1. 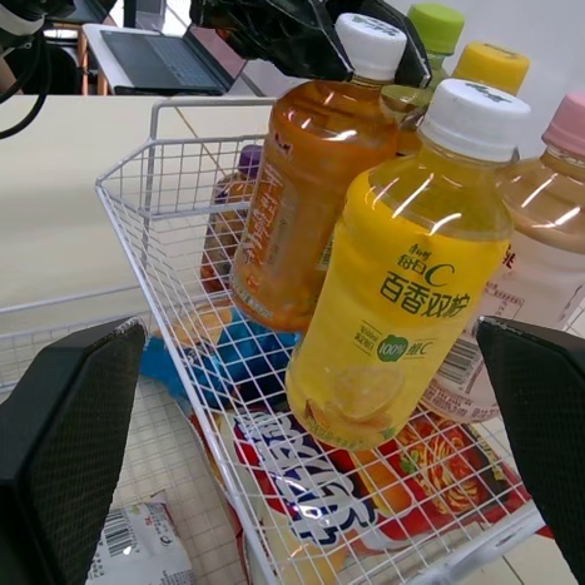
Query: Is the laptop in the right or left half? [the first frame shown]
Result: left
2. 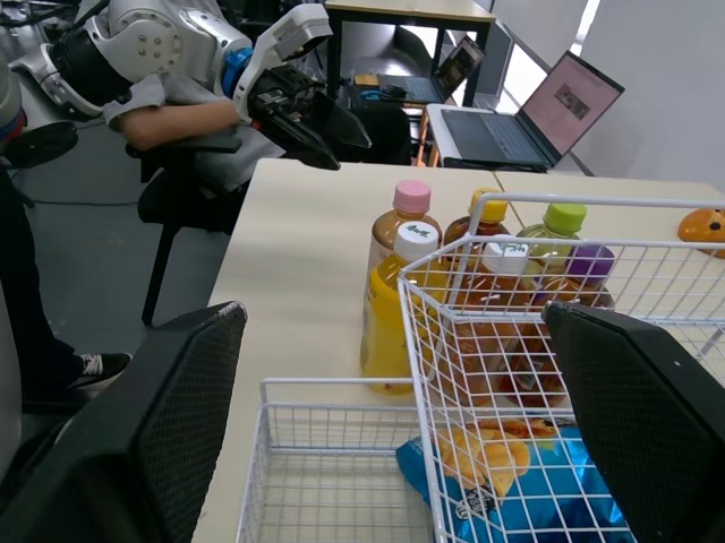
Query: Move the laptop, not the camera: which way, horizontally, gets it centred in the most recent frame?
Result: left
